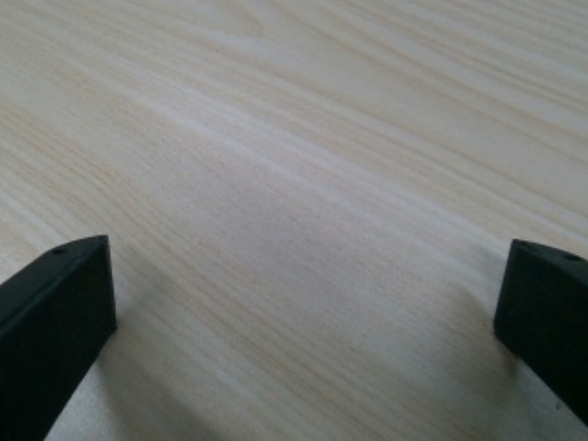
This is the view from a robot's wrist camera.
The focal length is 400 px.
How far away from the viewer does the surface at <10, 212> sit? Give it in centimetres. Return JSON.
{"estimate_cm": 10.4}
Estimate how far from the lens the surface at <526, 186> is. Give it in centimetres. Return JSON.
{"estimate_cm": 12.1}
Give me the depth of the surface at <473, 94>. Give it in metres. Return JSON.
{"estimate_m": 0.137}
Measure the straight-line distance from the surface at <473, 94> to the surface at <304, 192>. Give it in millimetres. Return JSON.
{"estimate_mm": 69}
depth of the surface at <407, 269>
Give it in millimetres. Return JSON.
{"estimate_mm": 106}
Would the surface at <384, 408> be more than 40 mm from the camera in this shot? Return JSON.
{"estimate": true}
